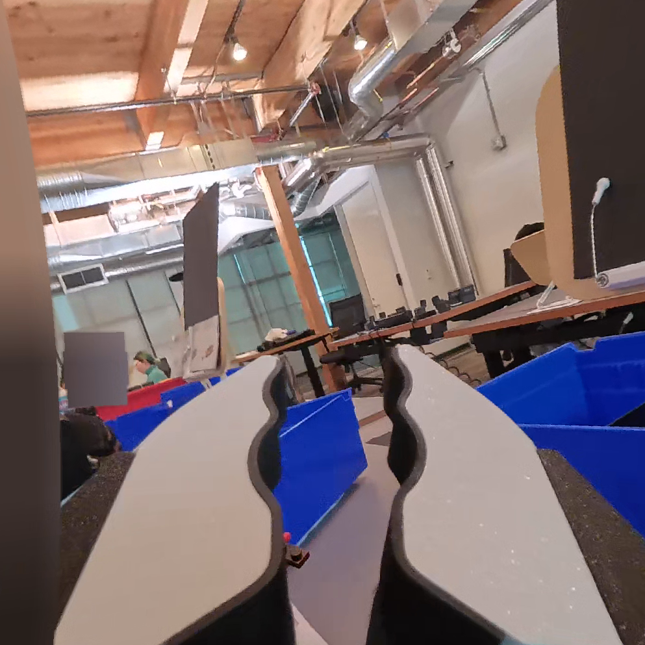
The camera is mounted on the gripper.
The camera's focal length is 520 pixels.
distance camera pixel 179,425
9.9 centimeters.
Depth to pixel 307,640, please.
Looks like 33.0 centimeters.
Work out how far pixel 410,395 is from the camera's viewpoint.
I'd say 10.7 centimeters.
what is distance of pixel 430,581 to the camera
Pixel 430,581 sits about 6.5 centimeters away.
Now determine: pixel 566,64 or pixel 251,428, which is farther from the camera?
Probably pixel 566,64.
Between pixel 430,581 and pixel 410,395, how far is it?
Looks like 4.6 centimeters.
